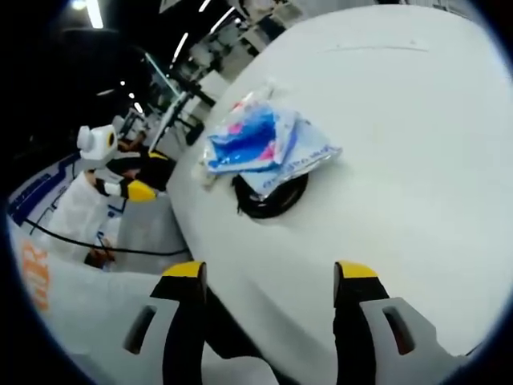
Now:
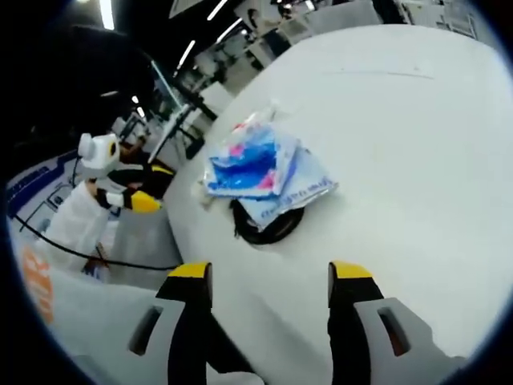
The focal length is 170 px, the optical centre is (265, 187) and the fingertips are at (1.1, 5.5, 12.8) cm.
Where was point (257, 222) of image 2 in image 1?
[259, 193]
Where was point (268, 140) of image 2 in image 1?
[267, 113]
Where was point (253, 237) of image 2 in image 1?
[256, 211]
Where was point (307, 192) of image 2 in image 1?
[309, 159]
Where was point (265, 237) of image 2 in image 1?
[268, 211]
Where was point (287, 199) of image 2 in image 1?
[289, 166]
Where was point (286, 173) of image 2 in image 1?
[286, 144]
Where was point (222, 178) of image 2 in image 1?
[222, 155]
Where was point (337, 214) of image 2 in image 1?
[340, 183]
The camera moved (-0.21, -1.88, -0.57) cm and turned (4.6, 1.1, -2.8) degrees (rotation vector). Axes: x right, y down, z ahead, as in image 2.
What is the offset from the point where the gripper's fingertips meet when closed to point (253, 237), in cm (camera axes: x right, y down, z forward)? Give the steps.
Same point in image 1: (256, 211)
Lens distortion: too large to triangulate
Depth by eye ≈ 22.2 cm
Right of the camera ≈ -1.6 cm
Down from the camera ≈ 6.7 cm
Offset = (right, down, depth) − fingertips = (-1.6, 6.7, 22.2) − (1.1, 5.5, 12.8) = (-2.7, 1.2, 9.4) cm
Between the fingers? no
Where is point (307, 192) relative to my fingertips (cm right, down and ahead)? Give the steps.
Same point in image 1: (309, 159)
Lens distortion: small
With the camera's turn undone = (309, 159) rotated by (-4.6, -1.1, 2.8) degrees = (306, 175)
Parallax in y = 175 − 192 = -17 px
Pixels from centre = 175 − 187 = -12 px
Depth = (focal length × move down − pixels from centre × move ahead) ÷ parallax = (170 × (-1.88) − (-12) × (-0.57)) ÷ (-17) = (-319.6 − 6.84) ÷ (-17) = -326.44 ÷ (-17) = 19.2 cm
Right of the camera = (x − centre x) × depth ÷ focal length = (307 − 265) × 19.2 ÷ 170 = 4.7 cm
Down from the camera = (y − centre y) × depth ÷ focal length = (192 − 187) × 19.2 ÷ 170 = 0.6 cm
Offset = (right, down, depth) − fingertips = (4.7, 0.6, 19.2) − (1.1, 5.5, 12.8) = (3.6, -4.9, 6.4) cm
Between the fingers? no
